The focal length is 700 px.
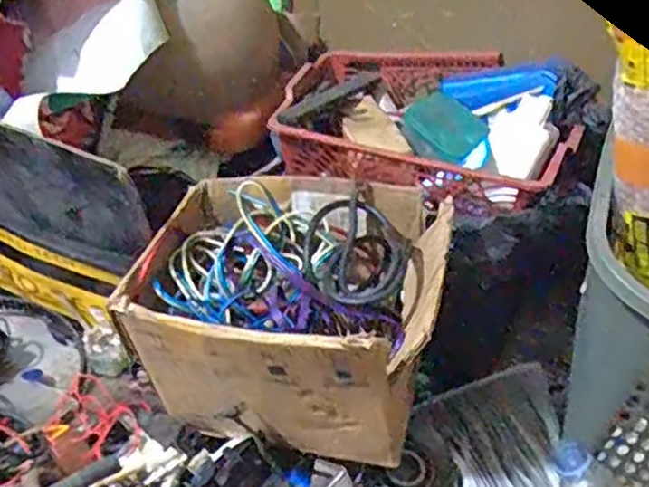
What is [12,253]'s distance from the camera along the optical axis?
935 mm

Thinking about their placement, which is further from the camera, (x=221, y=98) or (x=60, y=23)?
(x=221, y=98)

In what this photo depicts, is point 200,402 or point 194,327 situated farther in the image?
point 200,402

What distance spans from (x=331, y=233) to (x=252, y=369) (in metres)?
0.189

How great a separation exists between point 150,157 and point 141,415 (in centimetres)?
32.4

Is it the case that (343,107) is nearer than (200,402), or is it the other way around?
(200,402)

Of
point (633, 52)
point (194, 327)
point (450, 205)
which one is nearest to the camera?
point (633, 52)

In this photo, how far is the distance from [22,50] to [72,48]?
5.1 cm

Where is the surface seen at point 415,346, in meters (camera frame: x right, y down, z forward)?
(0.080, 0.091, 0.615)

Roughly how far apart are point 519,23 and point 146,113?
0.551 metres

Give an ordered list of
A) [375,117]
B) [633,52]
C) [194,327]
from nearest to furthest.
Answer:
1. [633,52]
2. [194,327]
3. [375,117]

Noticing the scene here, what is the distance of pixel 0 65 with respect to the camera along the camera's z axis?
28.78 inches

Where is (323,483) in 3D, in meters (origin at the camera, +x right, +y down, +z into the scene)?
(-0.001, 0.251, 0.727)

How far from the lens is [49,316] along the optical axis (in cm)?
98.3

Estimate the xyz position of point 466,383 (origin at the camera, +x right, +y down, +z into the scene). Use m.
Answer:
(0.170, 0.168, 0.833)

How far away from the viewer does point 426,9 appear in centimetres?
101.6

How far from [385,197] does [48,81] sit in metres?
0.396

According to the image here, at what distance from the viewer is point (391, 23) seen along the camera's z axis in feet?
3.358

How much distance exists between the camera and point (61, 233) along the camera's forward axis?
0.847 meters

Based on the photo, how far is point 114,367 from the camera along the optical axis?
897 millimetres

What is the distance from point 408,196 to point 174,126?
1.086 ft

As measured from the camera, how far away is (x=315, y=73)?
0.914 metres

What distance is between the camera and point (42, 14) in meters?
0.738
